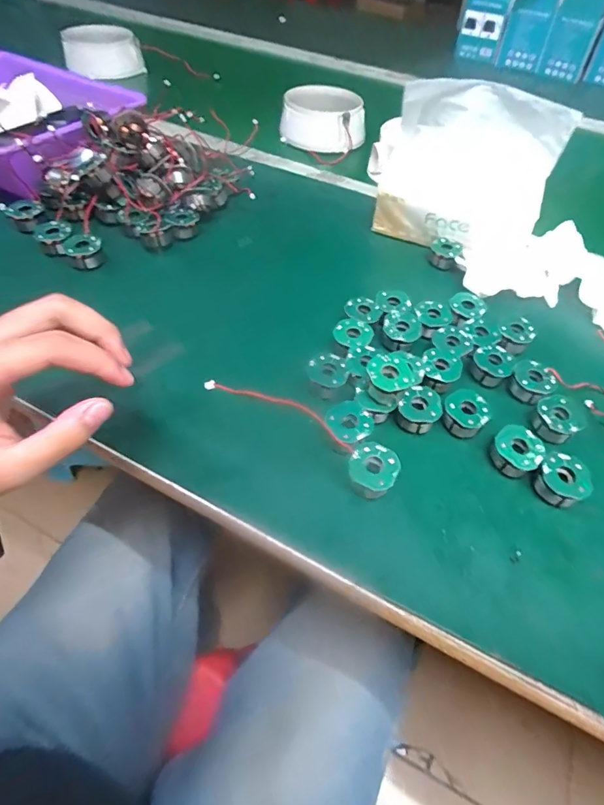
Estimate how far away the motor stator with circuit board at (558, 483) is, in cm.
29.1
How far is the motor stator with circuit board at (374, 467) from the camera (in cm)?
28.3
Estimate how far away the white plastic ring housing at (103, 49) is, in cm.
77.3
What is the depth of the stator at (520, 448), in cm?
30.3
